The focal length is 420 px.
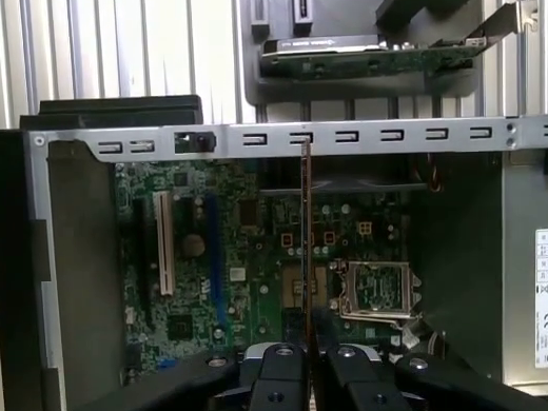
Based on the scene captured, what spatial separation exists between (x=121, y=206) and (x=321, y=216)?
0.172 meters

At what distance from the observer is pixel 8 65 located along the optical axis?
0.353 meters

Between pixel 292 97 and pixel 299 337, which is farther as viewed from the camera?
pixel 292 97

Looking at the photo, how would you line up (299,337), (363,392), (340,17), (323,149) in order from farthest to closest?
(340,17), (323,149), (299,337), (363,392)

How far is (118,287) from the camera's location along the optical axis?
14.15 inches

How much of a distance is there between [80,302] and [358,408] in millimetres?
256

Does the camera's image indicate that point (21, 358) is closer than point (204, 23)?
Yes

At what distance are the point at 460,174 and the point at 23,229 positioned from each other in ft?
0.827

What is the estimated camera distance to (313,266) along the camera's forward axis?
1.193 feet

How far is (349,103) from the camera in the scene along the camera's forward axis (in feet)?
1.206

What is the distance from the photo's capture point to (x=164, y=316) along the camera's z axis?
36.7 centimetres

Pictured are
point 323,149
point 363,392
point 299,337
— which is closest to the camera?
point 363,392

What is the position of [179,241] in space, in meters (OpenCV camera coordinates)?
(-0.081, 0.031, 0.358)

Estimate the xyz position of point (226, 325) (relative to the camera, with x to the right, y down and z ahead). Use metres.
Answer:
(-0.042, 0.105, 0.369)

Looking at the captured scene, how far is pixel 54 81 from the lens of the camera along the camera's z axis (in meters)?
0.355

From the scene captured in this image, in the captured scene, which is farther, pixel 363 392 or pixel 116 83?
pixel 116 83

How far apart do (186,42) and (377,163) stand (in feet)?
0.732

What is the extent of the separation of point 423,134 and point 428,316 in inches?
7.44

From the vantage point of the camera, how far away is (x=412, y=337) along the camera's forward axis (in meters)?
0.380

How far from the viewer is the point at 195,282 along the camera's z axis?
1.197 ft

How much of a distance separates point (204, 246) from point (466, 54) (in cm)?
25.5

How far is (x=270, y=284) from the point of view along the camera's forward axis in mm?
367

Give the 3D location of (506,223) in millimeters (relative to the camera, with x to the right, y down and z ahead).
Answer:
(125, 10, 222)
